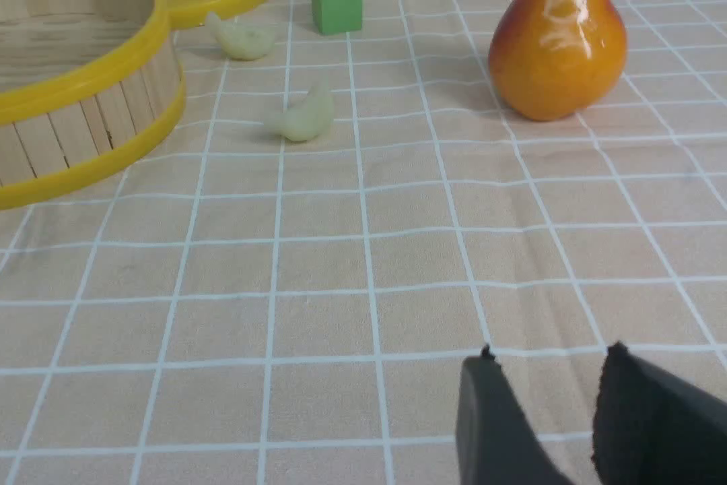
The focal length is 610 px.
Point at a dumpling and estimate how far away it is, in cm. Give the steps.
Location: (303, 116)
Edges: (293, 104), (315, 138)
Span in pixels = sqrt((315 - 293)^2 + (138 - 104)^2) = 40 px
Actual span: about 2.9 cm
Depth = focal length * actual span / span in pixels = 610 * 2.9 / 40 = 44.2 cm
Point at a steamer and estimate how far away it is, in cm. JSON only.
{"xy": [33, 134], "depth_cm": 35.0}
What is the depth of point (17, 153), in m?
0.354
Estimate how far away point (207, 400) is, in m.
0.265
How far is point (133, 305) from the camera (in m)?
0.309
